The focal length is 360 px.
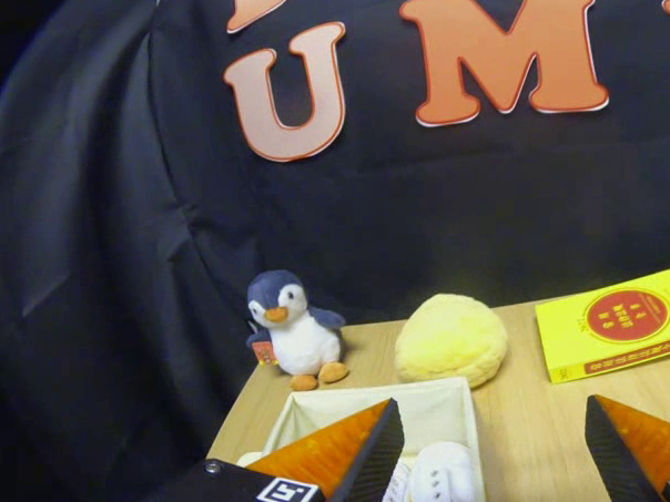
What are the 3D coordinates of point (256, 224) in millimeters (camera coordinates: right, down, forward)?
(-197, -72, 885)

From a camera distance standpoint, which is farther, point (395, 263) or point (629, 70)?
point (395, 263)

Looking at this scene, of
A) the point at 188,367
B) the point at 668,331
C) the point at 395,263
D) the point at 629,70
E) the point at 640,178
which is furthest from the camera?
the point at 188,367

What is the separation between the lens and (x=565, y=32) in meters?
0.429

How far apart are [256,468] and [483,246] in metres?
0.651

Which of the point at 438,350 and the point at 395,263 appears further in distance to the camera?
the point at 395,263

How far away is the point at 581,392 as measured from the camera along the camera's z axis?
1.168 ft

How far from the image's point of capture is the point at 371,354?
63.1cm

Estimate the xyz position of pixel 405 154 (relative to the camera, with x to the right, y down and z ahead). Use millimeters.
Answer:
(121, -205, 647)

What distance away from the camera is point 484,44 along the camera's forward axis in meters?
0.499

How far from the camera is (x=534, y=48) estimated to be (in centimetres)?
46.6

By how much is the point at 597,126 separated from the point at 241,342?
1049 millimetres

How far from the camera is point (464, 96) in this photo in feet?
1.819

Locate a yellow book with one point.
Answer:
(625,325)

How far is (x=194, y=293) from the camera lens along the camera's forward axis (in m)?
0.925

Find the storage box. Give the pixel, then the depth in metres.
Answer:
(445, 403), 0.282 metres

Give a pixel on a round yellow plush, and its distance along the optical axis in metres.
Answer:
(450,338), 0.430 metres

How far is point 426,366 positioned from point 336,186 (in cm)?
45.4

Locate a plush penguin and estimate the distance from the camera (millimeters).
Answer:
(295, 328), 573 millimeters

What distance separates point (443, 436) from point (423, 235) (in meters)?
0.478

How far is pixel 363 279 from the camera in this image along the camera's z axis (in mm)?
812
